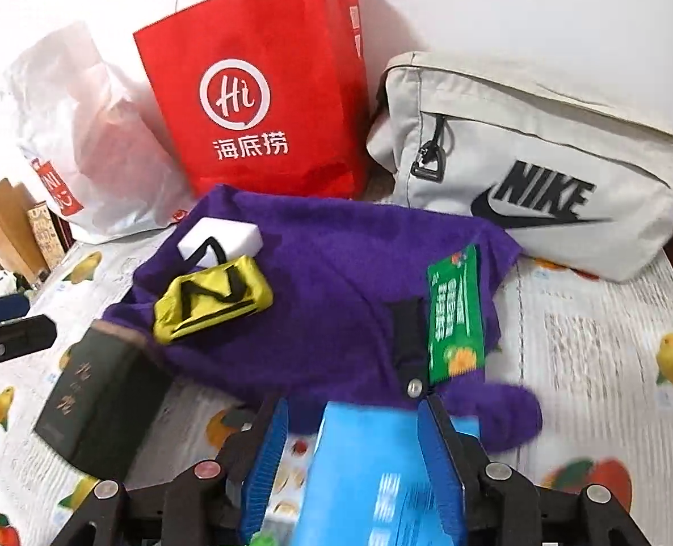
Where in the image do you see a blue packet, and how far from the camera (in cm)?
(374, 524), 13.2 cm

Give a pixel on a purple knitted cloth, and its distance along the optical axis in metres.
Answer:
(333,338), 0.276 metres

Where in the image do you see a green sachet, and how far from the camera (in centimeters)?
(455, 315), 25.0 centimeters

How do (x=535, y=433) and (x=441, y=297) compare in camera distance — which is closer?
(x=535, y=433)

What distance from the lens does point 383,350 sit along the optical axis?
10.18 inches

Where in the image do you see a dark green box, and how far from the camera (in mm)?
[101, 411], 197 mm

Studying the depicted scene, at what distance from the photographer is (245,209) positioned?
40.0 cm

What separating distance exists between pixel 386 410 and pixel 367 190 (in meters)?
0.30

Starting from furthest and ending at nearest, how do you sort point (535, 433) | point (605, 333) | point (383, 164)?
point (383, 164), point (605, 333), point (535, 433)

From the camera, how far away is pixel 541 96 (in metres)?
0.24

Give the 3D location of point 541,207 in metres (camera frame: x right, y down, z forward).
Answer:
(0.183, -0.065, 0.274)

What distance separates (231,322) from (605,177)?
0.37 metres

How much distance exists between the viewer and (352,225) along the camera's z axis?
36.3 centimetres

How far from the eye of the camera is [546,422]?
20.2 cm

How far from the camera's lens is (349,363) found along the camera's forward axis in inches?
9.96

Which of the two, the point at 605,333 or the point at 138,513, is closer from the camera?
the point at 138,513

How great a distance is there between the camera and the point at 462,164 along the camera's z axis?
0.963 ft

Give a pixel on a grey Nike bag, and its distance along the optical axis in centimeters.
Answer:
[533,168], 26.4 centimeters

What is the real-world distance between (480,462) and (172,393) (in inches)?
10.64

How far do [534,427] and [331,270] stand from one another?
22.3 cm

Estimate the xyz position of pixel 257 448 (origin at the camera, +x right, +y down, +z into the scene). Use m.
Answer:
(-0.021, 0.045, 0.081)

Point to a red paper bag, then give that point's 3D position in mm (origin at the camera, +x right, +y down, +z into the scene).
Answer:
[260,98], at (-80, -184, 329)

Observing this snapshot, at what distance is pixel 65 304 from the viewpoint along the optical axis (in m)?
0.38
